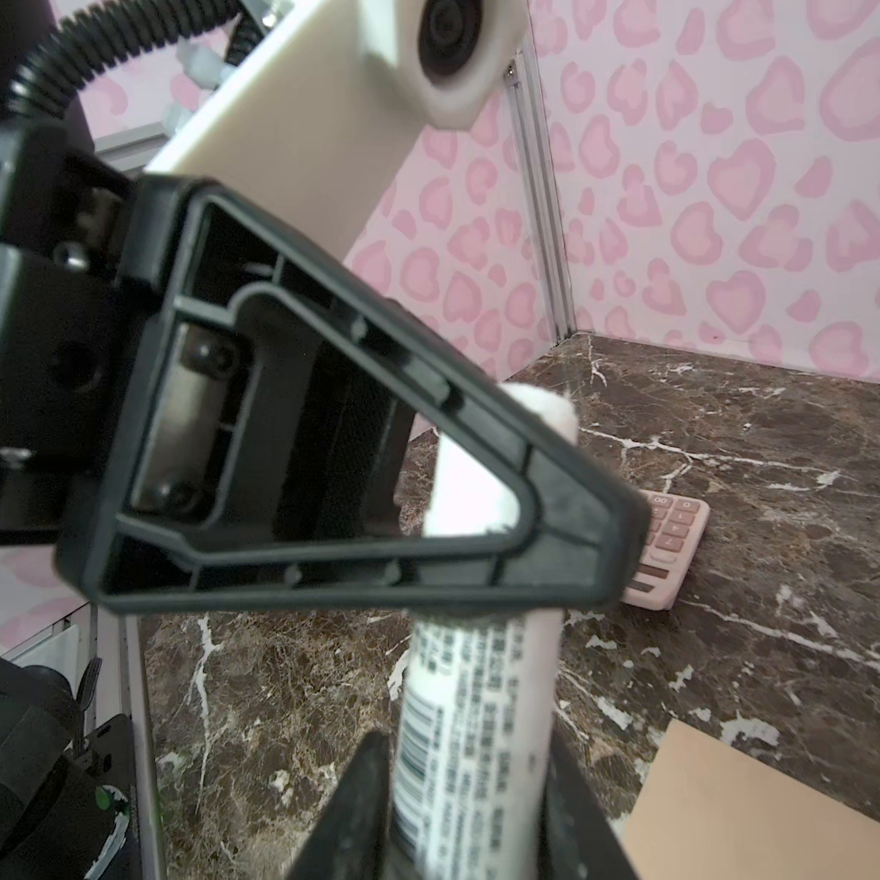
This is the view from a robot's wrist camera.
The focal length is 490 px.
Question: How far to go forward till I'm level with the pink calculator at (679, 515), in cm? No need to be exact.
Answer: 28 cm

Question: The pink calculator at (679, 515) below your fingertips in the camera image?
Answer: No

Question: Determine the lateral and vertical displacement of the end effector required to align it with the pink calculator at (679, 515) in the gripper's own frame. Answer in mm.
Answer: Right by 187 mm; down by 147 mm

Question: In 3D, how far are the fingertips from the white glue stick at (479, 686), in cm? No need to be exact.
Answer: 2 cm

